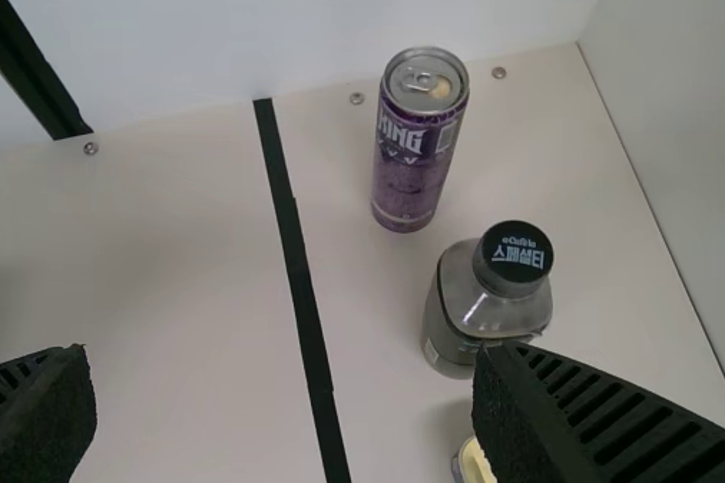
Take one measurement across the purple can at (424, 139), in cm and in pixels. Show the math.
Actual span ≈ 5.2 cm
Opposite edges: (378, 135), (455, 143)
Span in pixels = sqrt((455 - 378)^2 + (143 - 135)^2) = 77 px
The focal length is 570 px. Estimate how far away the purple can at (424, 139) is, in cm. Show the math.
Depth = focal length * actual span / span in pixels = 570 * 5.2 / 77 = 38.5 cm
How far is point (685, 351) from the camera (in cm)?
44.4
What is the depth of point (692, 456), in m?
0.07
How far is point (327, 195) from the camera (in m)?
0.50
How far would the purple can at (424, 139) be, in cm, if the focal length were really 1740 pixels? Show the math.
Depth = focal length * actual span / span in pixels = 1740 * 5.2 / 77 = 117.5 cm
